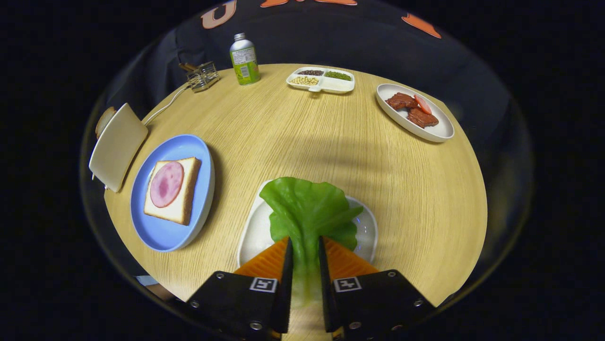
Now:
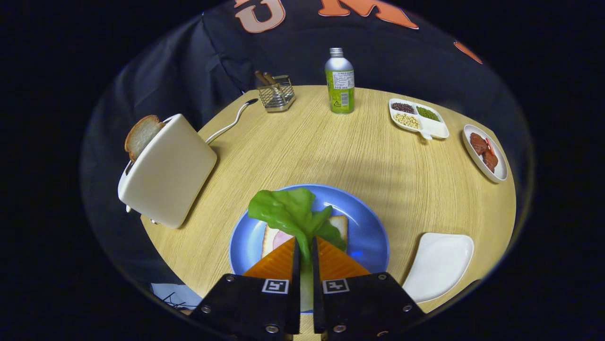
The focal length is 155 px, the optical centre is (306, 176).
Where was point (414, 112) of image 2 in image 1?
[321, 74]
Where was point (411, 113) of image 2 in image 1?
[315, 76]
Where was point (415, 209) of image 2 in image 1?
[271, 154]
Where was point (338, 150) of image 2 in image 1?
[222, 112]
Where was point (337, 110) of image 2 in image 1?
[241, 82]
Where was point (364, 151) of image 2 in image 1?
[243, 110]
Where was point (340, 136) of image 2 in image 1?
[231, 102]
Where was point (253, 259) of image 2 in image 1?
[145, 200]
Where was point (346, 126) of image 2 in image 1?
[242, 93]
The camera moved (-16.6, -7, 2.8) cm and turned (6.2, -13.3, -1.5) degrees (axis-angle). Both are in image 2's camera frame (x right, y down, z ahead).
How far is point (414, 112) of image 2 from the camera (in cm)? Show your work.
In image 1: (321, 74)
Lens distortion: too large to triangulate
Estimated depth ≈ 30.3 cm
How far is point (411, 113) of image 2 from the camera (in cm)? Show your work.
In image 1: (315, 76)
Lens distortion: too large to triangulate
Estimated depth ≈ 29.2 cm
